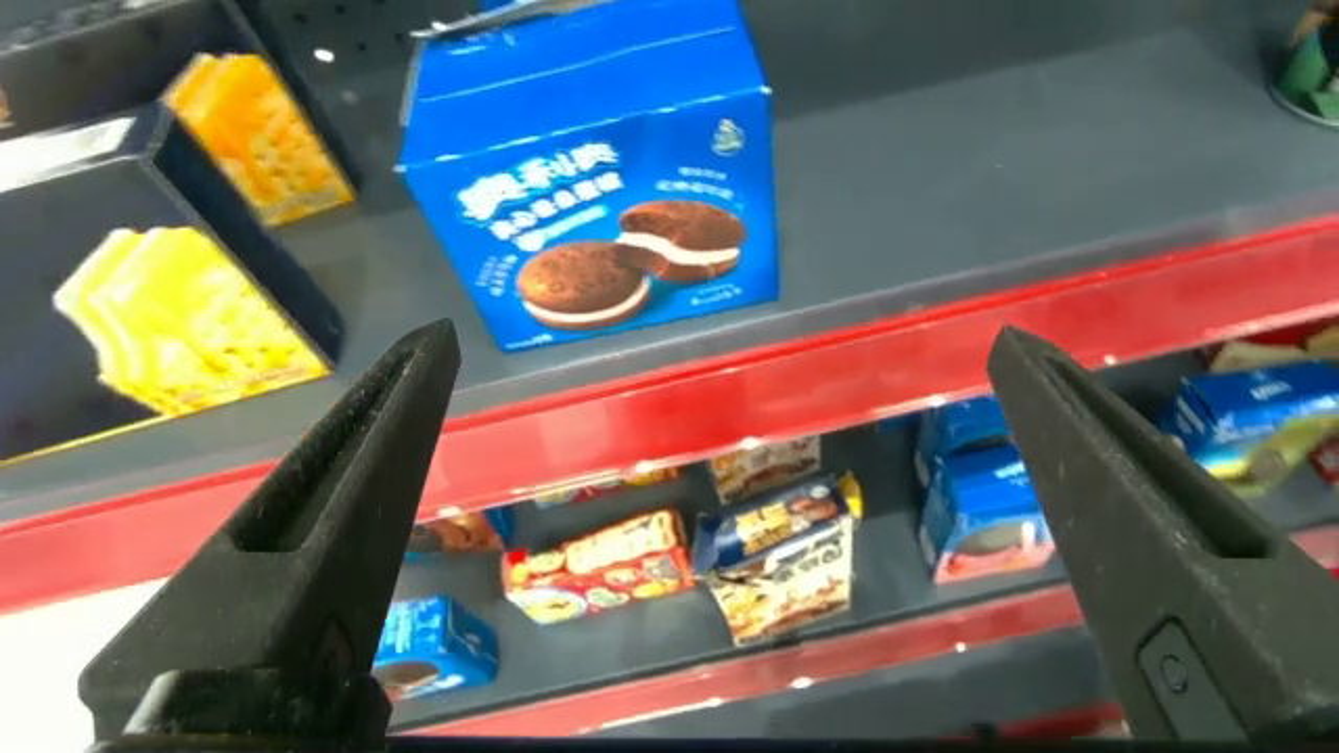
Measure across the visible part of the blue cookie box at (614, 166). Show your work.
Actual size ≈ 11.2 cm
Edges: (420, 205), (769, 135)
Size in the image = √((769 − 420)² + (205 − 135)²) = 356 px
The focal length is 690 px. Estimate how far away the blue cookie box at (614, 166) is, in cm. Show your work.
Depth = focal length × actual size / size in the image = 690 × 11.2 / 356 = 21.7 cm
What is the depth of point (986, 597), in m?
0.594
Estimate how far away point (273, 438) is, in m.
0.272
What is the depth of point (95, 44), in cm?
28.1
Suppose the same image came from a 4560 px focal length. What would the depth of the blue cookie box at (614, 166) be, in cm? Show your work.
Depth = focal length × actual size / size in the image = 4560 × 11.2 / 356 = 143.5 cm
